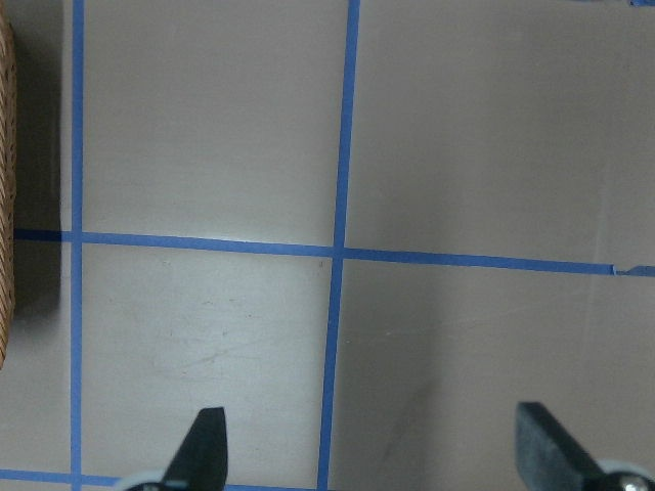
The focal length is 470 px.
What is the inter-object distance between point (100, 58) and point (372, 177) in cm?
25.9

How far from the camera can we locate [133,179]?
1.395 ft

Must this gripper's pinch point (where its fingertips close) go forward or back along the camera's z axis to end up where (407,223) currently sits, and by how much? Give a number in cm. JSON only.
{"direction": "forward", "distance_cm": 27.0}

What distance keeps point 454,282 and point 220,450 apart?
333 mm

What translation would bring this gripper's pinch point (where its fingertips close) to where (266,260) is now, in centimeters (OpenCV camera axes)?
(-7.2, -4.4, 27.4)

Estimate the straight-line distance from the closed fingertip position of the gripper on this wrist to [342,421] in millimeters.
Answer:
314

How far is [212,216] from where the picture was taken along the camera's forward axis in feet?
1.409

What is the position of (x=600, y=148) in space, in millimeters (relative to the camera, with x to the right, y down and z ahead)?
(240, -86, 423)

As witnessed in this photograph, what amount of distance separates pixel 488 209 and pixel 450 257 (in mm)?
55

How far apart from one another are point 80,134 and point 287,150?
7.25 inches

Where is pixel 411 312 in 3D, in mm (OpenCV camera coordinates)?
(74, 63, 441)

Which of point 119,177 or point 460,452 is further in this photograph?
point 460,452

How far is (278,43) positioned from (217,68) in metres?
0.058

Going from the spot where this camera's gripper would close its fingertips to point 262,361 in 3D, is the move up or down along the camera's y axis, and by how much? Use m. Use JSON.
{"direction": "down", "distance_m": 0.052}

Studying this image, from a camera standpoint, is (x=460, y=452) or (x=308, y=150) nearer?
(x=308, y=150)

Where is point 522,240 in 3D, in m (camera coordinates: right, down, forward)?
(0.174, -0.003, 0.433)

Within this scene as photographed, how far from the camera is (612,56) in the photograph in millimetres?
413

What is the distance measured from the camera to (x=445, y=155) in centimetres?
42.3

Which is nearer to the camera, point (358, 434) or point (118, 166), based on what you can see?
point (118, 166)

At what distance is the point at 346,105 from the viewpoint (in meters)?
0.418

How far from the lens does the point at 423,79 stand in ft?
1.362

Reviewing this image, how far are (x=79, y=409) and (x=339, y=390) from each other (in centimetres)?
24.9

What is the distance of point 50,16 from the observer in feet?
1.338

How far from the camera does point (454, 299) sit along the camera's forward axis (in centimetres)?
43.9

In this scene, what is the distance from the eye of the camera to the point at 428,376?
44.8cm
